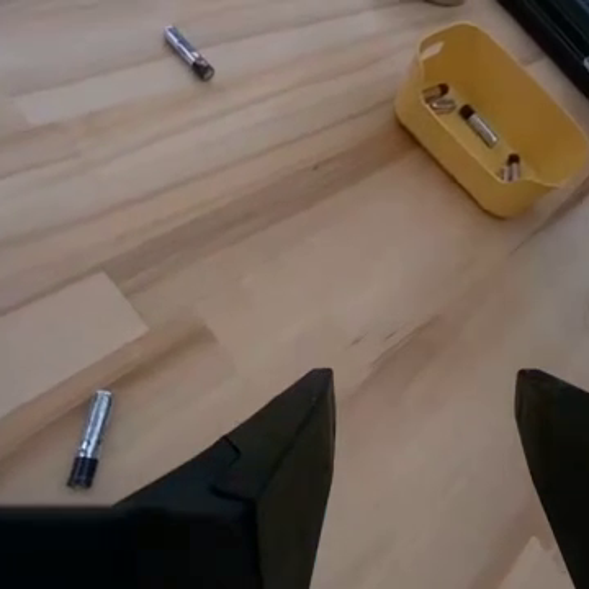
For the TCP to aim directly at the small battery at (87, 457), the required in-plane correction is 5.5 inches to the left and 3.6 inches down.
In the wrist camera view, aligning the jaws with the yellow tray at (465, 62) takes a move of 2.6 inches to the right and 3.6 inches up.
